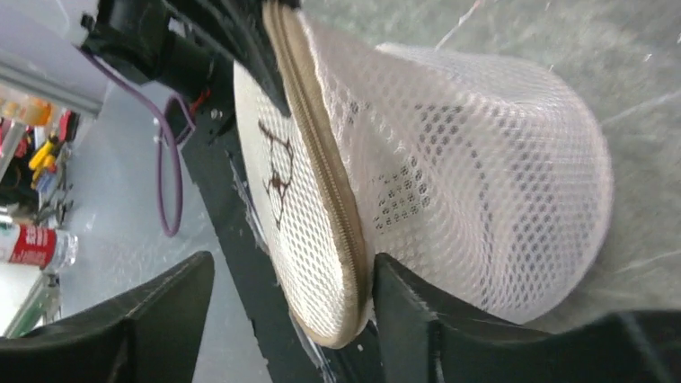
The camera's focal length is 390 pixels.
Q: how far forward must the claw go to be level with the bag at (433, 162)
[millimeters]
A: 25 millimeters
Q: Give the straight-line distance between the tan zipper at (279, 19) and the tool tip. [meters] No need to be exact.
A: 0.09 meters
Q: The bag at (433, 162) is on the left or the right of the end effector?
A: Right
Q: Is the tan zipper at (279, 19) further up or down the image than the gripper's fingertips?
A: Up
